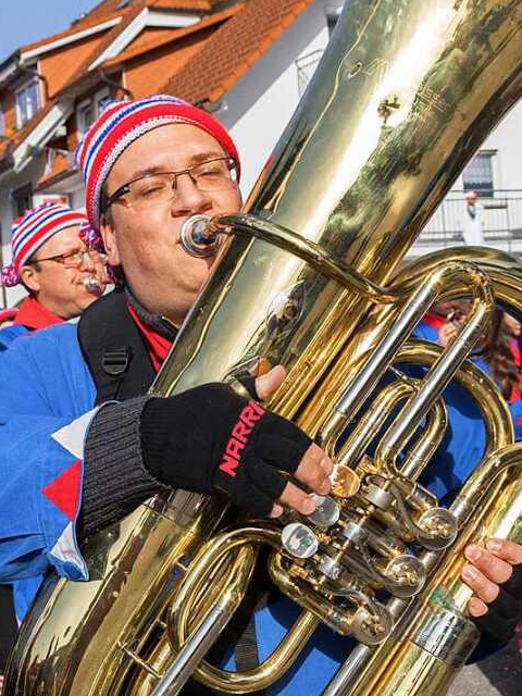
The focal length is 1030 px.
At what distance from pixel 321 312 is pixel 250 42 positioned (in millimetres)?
16651

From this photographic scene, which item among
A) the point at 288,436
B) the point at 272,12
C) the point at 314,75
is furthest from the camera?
the point at 272,12

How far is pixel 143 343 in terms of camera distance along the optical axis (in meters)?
1.77

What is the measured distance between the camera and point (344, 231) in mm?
1530

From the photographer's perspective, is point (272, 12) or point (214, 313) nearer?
point (214, 313)

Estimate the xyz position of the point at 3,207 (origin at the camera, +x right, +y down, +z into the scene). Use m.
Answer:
(-6.42, -3.52, 25.64)

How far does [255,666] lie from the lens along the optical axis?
5.25 feet

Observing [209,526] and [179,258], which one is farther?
[179,258]

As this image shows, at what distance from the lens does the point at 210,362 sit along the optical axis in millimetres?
1464

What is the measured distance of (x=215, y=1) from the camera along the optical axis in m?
21.7

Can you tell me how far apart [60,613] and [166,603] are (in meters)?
0.15

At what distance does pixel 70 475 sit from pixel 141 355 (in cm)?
35

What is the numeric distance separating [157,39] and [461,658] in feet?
66.6

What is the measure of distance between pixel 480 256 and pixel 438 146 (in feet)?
0.64

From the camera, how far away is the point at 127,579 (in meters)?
1.44

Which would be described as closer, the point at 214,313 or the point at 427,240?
the point at 214,313

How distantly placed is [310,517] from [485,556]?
0.36 meters

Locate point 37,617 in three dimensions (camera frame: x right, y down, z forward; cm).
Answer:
(-32, 38, 149)

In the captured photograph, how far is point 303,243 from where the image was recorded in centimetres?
147

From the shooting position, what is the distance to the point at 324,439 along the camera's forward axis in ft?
5.03

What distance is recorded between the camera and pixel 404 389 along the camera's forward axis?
1644 mm

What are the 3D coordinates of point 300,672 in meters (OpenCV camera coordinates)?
(0.06, 0.52, 1.68)

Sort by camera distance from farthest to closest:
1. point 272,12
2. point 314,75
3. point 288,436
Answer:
point 272,12
point 314,75
point 288,436
